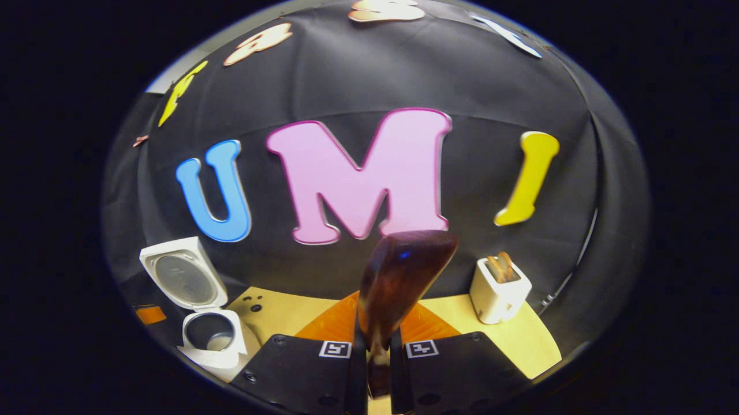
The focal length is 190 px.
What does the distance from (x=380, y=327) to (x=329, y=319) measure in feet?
0.122

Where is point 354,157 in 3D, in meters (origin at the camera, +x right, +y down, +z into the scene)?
(-0.031, -0.121, 0.339)

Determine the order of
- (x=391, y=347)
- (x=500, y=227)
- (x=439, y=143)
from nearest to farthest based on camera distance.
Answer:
(x=391, y=347) → (x=439, y=143) → (x=500, y=227)

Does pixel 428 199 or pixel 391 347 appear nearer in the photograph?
pixel 391 347

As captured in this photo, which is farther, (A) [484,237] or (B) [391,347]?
(A) [484,237]

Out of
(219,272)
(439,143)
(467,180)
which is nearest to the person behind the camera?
(439,143)

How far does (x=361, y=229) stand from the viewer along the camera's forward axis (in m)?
0.408

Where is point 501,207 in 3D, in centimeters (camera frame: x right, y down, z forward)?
(34.0, -1.7, 39.8)

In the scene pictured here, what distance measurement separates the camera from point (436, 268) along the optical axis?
0.062 m

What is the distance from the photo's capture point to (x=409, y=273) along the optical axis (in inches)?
2.39

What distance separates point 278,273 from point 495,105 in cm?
80.4

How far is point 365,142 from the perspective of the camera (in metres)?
0.329

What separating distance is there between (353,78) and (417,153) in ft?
0.721

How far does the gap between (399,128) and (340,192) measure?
0.183 metres

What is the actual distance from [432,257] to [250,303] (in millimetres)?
821

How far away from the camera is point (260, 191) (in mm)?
366

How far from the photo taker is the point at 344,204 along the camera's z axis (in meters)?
0.377

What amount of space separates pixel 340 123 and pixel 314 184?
14.8 centimetres

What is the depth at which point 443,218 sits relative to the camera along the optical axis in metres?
0.403

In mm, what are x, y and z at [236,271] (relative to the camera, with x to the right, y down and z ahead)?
(-504, 248, 530)

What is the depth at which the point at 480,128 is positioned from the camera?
309mm

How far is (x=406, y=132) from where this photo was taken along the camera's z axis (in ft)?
1.042

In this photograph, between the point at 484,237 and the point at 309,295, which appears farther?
the point at 309,295
